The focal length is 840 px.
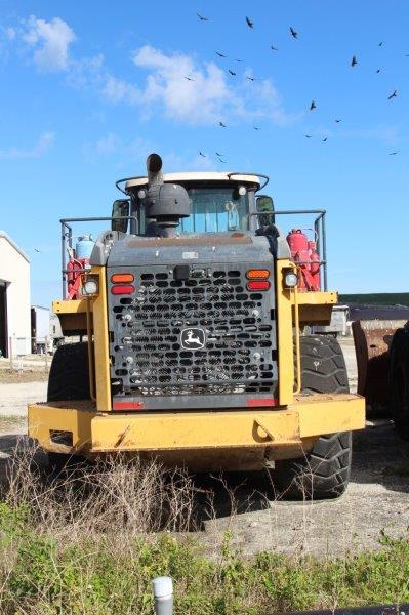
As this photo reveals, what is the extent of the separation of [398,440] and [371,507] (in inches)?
139

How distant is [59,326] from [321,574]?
148 inches

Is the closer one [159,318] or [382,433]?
[159,318]

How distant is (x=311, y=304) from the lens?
6590mm

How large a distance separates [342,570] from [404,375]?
4246mm

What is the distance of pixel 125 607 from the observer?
406cm

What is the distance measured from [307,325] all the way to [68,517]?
260 centimetres

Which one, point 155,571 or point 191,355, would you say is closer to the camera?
point 155,571

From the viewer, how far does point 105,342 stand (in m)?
5.73

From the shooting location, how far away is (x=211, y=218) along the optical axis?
25.3 ft

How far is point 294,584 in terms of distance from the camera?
13.8ft

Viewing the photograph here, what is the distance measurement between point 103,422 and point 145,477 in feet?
1.50

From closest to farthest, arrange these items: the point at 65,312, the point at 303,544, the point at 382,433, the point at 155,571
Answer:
the point at 155,571, the point at 303,544, the point at 65,312, the point at 382,433

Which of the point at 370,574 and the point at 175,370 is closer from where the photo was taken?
the point at 370,574

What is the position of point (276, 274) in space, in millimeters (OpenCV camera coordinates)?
(489, -227, 5734)

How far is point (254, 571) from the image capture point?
4.49 m

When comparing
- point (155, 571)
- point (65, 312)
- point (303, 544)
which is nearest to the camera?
point (155, 571)

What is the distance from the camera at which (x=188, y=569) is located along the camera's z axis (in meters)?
4.54

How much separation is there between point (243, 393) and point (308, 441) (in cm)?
64

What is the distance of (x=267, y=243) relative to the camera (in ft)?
19.5

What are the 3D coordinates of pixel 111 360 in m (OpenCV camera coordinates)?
(-0.64, 0.36, 5.76)

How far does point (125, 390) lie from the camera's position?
18.9ft

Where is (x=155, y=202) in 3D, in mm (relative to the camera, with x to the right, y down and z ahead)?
(-400, -853, 6828)
